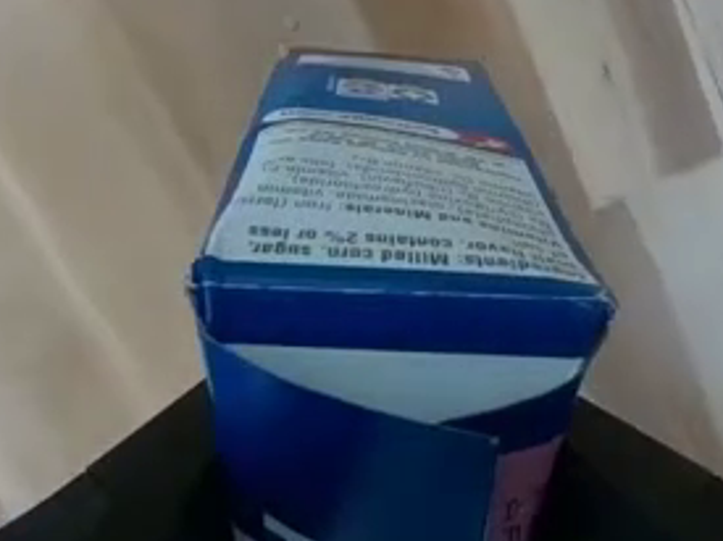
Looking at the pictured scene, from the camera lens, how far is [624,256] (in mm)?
297

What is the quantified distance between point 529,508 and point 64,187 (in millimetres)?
253

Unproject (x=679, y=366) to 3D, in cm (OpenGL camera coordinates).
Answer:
(11.3, -3.4, -31.2)

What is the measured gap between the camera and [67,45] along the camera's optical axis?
0.278 metres

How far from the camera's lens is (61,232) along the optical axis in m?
0.304

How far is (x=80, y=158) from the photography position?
0.961 ft

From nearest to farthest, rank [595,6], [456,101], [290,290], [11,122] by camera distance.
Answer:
[290,290]
[456,101]
[595,6]
[11,122]

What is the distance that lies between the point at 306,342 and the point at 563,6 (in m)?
0.221

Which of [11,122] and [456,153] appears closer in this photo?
[456,153]

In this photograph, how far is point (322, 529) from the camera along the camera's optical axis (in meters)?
0.080

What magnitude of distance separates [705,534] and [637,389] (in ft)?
0.860

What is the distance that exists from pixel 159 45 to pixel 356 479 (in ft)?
0.750

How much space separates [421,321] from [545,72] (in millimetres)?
218

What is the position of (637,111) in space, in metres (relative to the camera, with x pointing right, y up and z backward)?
(0.088, 0.051, -0.277)

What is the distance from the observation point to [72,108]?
28.6 centimetres

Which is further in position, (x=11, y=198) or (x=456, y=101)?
(x=11, y=198)

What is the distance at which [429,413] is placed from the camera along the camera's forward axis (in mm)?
76

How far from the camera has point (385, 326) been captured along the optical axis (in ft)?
0.243

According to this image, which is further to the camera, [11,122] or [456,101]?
[11,122]

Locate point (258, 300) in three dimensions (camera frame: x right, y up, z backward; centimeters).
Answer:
(-0.9, -0.3, -7.4)

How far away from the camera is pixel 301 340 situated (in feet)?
0.246

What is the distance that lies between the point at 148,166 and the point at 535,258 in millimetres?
234

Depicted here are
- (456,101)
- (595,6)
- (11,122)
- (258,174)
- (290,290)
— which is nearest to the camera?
(290,290)
